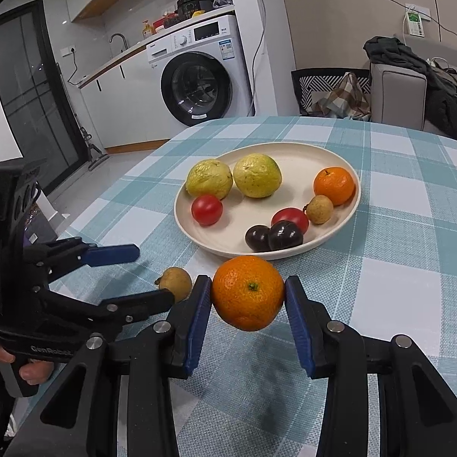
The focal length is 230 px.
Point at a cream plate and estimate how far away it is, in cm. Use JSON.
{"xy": [300, 162], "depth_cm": 28.6}
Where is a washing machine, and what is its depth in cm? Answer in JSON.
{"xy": [197, 63], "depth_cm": 96.1}
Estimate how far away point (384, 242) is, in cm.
18.5
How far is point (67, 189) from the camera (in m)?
1.702
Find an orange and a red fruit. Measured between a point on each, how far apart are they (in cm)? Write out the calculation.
Orange: at (248, 293), depth ~ 10.8 cm
Red fruit: at (294, 215), depth ~ 18.9 cm
Difference in the image plane ~ 5.6 cm
Depth difference = 18.9 - 10.8 = 8.1 cm
Total distance = sqrt(difference in the image plane**2 + depth difference**2) = sqrt(5.6**2 + 8.1**2) = 9.8 cm
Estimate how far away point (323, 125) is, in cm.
39.6
